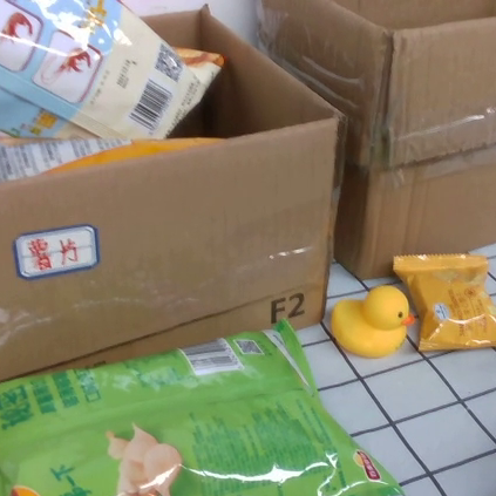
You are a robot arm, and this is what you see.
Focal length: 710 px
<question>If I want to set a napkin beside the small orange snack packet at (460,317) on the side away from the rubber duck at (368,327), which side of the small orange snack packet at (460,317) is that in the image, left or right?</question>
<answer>right</answer>
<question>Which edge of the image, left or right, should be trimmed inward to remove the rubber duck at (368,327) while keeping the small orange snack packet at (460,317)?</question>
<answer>left</answer>
